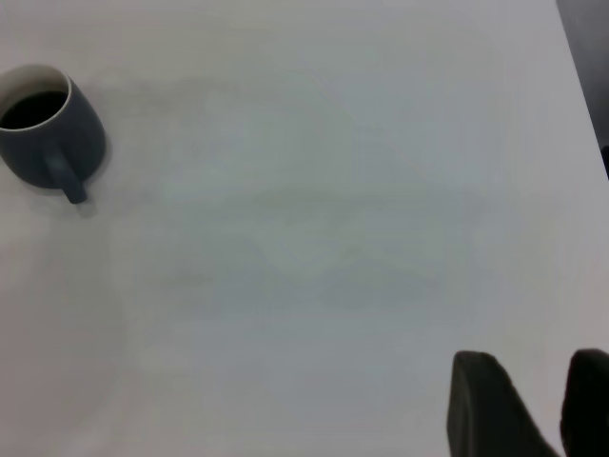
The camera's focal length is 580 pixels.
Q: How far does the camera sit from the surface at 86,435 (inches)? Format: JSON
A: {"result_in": 17.4}
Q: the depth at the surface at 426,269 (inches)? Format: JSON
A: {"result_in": 20.2}
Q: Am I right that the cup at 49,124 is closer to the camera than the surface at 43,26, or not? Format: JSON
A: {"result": true}
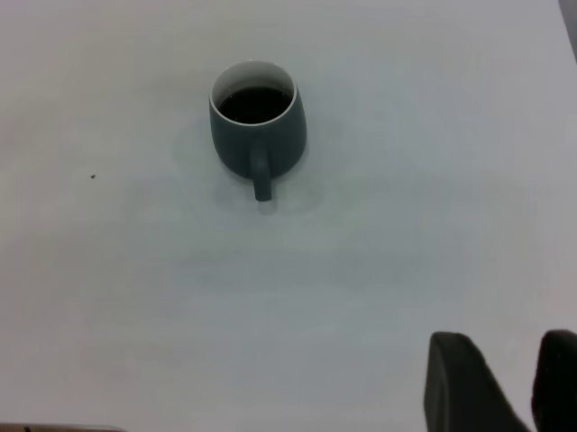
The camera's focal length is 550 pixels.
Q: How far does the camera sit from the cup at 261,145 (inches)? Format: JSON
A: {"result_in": 19.4}
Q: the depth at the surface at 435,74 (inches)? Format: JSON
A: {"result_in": 24.2}
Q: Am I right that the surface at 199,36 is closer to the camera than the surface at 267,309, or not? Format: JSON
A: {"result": false}
